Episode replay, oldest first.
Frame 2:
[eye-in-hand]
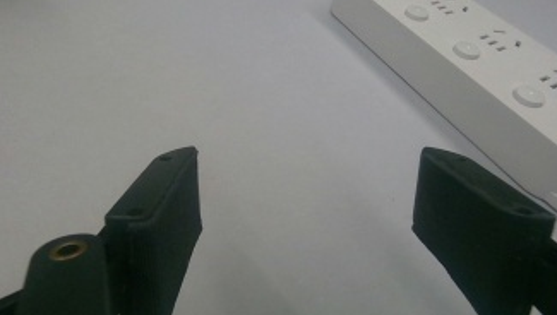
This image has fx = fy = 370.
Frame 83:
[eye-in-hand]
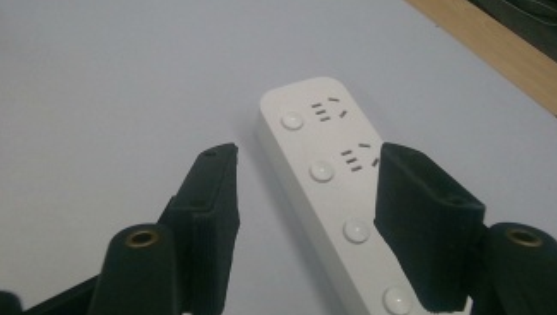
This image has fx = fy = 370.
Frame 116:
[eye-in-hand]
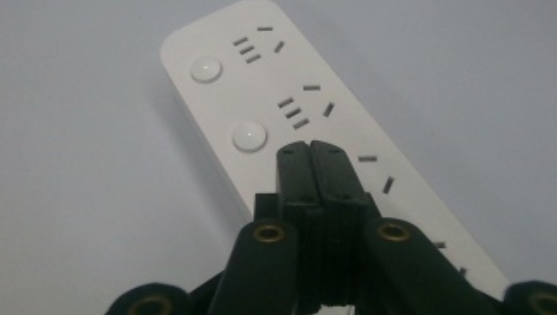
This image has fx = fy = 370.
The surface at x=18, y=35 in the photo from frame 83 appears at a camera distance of 12.1 inches.
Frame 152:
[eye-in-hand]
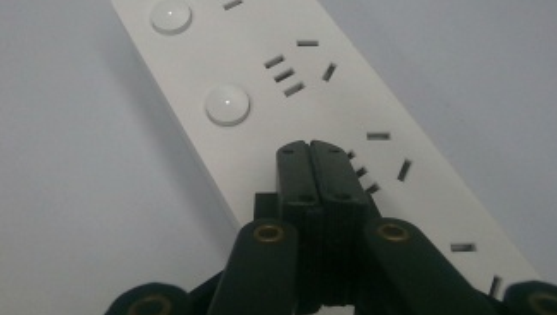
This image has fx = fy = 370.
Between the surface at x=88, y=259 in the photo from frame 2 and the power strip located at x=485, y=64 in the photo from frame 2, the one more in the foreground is the surface at x=88, y=259 in the photo from frame 2.
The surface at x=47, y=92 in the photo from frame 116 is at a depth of 8.2 inches.
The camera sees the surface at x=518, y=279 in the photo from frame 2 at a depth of 2.8 inches.
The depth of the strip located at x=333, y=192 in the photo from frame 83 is 8.9 inches.
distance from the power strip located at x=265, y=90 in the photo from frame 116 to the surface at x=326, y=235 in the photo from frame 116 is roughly 4.2 inches
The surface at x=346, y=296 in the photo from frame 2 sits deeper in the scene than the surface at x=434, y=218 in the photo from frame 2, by 2.2 inches.
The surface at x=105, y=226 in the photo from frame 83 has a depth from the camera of 9.1 inches.
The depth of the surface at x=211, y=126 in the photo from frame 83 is 11.0 inches.
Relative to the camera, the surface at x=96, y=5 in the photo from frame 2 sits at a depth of 10.4 inches.
